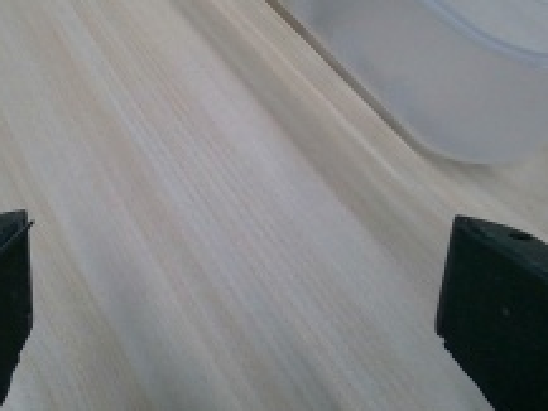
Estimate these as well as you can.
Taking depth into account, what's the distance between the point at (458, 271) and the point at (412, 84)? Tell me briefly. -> Somewhere around 7.5 centimeters.
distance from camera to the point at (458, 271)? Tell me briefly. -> Somewhere near 9.8 centimeters.
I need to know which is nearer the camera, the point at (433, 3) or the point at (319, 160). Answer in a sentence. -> The point at (433, 3) is the nearer one.
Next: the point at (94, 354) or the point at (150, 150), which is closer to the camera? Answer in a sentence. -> That's the point at (94, 354).
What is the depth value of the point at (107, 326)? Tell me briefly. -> Maybe 13.7 centimeters.
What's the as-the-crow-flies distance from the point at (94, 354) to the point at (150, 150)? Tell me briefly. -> About 6.5 centimeters.
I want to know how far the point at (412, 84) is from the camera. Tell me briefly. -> 15.8 centimeters from the camera.
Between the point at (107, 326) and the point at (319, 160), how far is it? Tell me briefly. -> About 8.1 centimeters apart.
